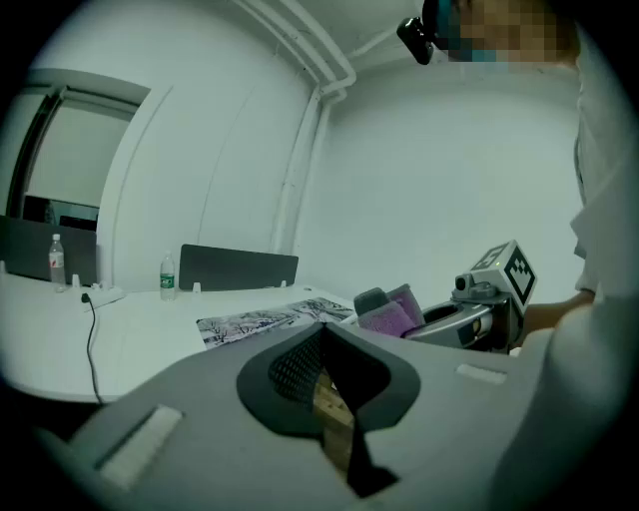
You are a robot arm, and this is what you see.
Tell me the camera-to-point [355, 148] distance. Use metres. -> 1.203 metres.
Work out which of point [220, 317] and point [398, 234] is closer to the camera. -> Point [220, 317].
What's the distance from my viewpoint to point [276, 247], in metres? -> 1.061 metres.
